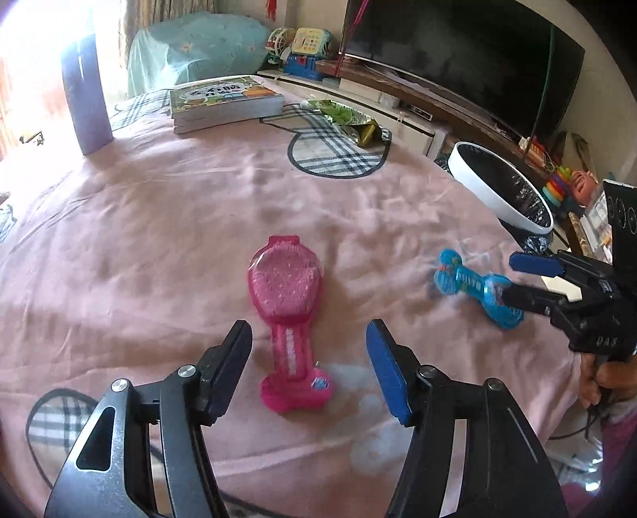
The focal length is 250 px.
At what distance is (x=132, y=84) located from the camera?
118.7 centimetres

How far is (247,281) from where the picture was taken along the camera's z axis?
0.491 feet

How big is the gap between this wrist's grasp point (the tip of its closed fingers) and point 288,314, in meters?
0.01

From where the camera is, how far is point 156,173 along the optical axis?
0.672 ft

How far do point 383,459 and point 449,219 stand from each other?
0.21 meters

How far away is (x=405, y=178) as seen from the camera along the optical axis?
24.4 cm

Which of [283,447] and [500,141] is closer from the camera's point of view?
[283,447]

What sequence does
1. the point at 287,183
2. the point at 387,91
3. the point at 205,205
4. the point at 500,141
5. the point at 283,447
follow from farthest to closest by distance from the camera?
1. the point at 387,91
2. the point at 500,141
3. the point at 287,183
4. the point at 205,205
5. the point at 283,447

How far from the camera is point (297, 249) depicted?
0.14m

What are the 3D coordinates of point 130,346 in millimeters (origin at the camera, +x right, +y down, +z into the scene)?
(-104, 50, 112)

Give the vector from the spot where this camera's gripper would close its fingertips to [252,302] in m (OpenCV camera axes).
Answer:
(-0.032, -0.011, 0.011)

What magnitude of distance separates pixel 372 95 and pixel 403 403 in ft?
4.23

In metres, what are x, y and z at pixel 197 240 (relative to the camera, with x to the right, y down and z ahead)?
(-0.078, -0.015, 0.164)

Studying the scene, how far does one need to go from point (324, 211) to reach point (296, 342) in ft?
0.37

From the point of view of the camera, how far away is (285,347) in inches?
4.66

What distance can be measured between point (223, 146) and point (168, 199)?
97 millimetres

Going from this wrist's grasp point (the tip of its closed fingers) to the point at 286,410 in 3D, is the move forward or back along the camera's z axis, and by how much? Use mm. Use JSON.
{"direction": "back", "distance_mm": 26}

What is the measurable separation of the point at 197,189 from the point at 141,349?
0.14 metres

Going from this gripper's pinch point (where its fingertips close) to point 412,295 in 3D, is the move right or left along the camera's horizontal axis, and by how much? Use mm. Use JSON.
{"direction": "right", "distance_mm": 72}

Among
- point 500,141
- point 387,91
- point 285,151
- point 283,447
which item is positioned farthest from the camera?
point 387,91

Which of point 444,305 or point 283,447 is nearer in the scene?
point 283,447

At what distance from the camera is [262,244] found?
0.550ft

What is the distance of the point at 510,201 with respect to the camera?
1.078 ft

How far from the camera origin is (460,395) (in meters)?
0.06

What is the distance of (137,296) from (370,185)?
0.22 m

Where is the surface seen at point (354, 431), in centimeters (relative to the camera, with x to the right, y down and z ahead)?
(2.4, 8.7, 10.2)

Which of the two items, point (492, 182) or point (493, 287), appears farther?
point (492, 182)
